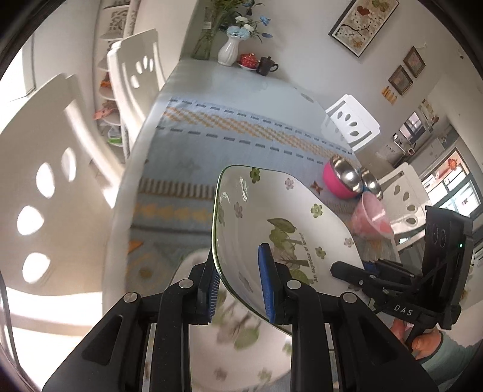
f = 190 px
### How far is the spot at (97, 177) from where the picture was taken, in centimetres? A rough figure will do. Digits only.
29

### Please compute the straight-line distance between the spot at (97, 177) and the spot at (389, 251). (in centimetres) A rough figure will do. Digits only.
79

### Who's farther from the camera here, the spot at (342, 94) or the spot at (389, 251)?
spot at (342, 94)

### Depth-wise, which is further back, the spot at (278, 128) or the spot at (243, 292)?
spot at (278, 128)

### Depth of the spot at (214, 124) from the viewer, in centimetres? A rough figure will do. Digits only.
42

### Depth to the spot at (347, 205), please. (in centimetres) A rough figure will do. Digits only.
44

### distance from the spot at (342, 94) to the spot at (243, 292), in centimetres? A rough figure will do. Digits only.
137

